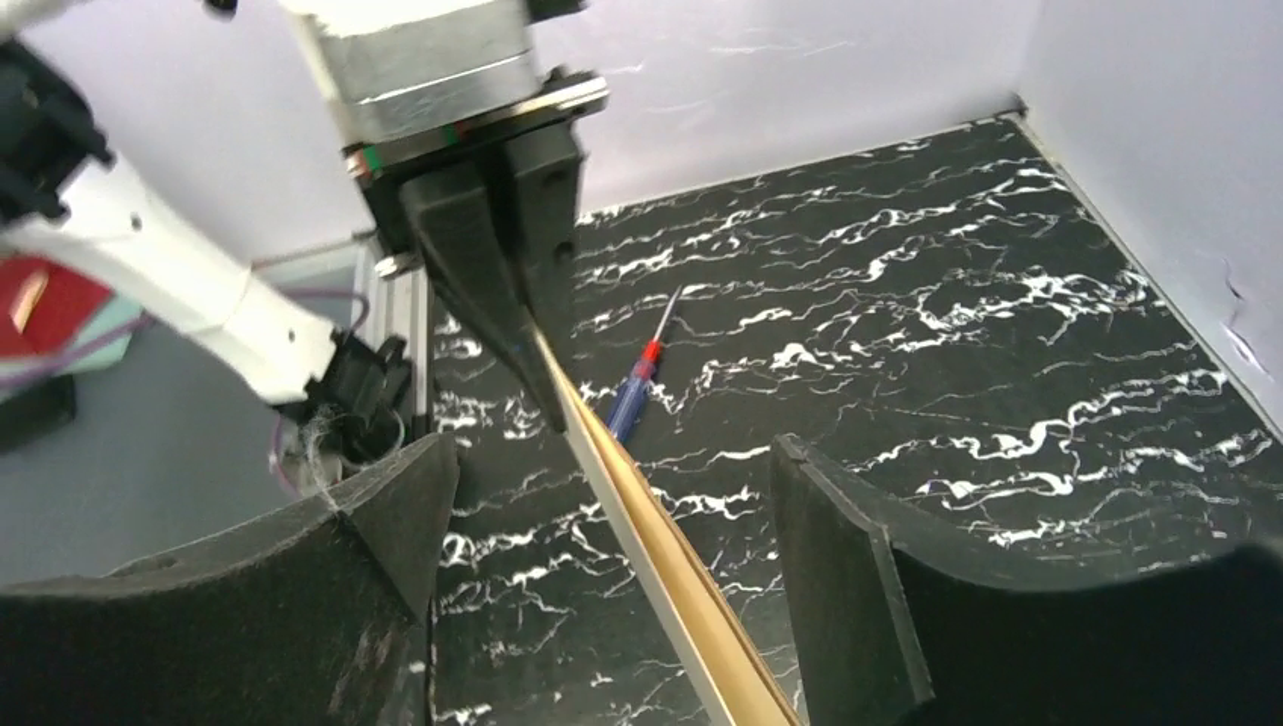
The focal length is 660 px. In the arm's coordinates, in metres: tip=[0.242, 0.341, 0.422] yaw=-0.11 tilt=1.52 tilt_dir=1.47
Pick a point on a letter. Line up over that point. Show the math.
Letter: pixel (651, 546)
Going straight down, the gripper lands at: (645, 554)
Error right in the image ≈ 0.002 m
Error up in the image ≈ 0.002 m
Image right, in the arm's axes = (cos(yaw), sin(yaw)) = (cos(-0.11), sin(-0.11)) = (0.994, -0.110)
Image up, in the arm's axes = (-sin(yaw), cos(yaw)) = (0.110, 0.994)
Move = error right × image right + error up × image up = 0.002 × (0.994, -0.110) + 0.002 × (0.110, 0.994) = (0.002, 0.002) m
Target = tip + move = (0.242, 0.341) + (0.002, 0.002) = (0.244, 0.343) m
Distance to move = √(0.002² + 0.002²) = 0.003 m
Lined up to begin with (within 0.02 m)? 0.003 < 0.02, so yes
